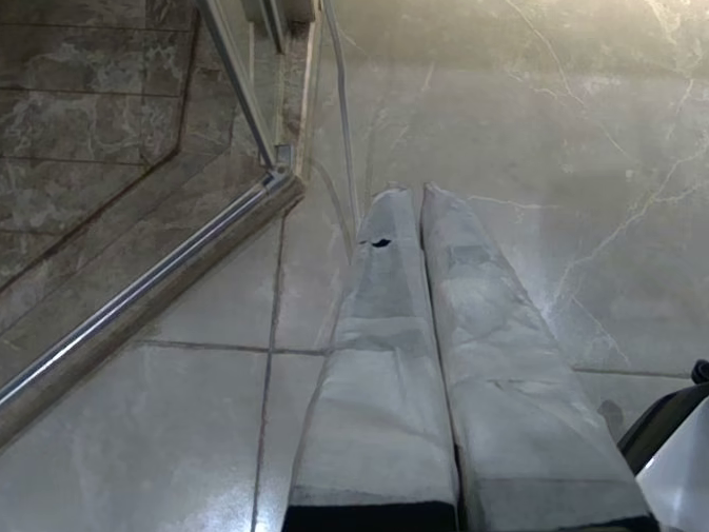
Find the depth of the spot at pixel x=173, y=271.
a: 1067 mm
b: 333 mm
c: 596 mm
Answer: c
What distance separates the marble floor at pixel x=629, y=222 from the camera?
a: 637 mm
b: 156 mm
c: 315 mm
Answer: a
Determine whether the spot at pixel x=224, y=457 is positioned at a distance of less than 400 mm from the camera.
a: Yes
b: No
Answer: b
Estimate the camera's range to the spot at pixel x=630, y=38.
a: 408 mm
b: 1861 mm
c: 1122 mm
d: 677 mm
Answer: d
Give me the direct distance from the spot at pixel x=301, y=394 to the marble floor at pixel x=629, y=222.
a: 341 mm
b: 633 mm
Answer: a
